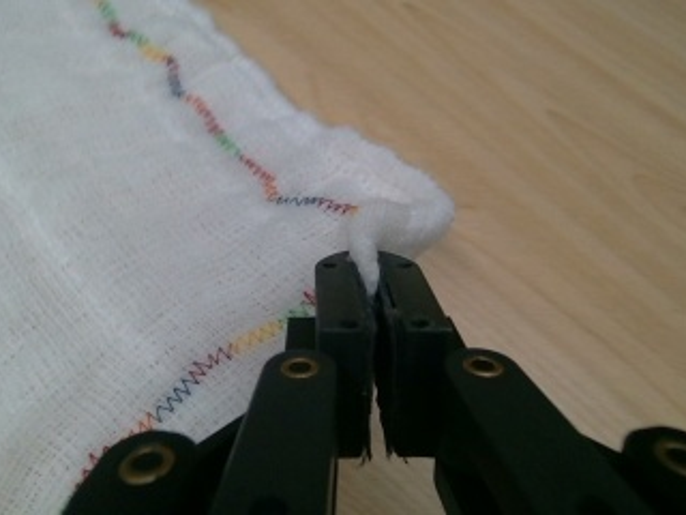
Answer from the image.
the point at (x=333, y=352) camera depth:
2.9 inches
lens-to-point at (x=161, y=265) distance:
4.3 inches
measured distance the point at (x=333, y=352) to the point at (x=224, y=303):
1.6 inches
